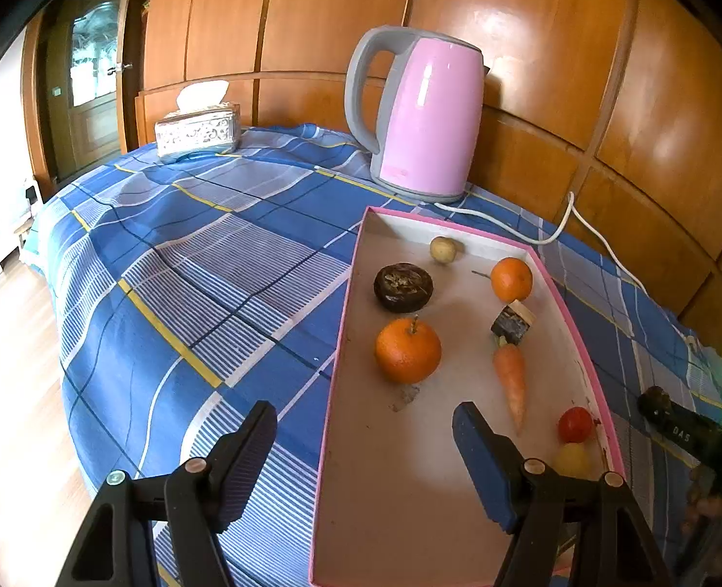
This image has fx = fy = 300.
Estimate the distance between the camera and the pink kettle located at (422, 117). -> 32.6 centimeters
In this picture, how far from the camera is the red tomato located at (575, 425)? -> 14.4 centimeters
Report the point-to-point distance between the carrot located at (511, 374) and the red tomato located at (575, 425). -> 6.0 centimeters
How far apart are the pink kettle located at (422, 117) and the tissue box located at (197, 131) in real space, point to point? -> 42.7 centimeters
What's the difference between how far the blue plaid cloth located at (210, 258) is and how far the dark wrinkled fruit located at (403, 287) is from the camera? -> 3.7 centimeters
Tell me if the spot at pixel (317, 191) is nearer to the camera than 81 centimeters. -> yes
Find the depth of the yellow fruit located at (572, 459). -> 12.4 centimeters
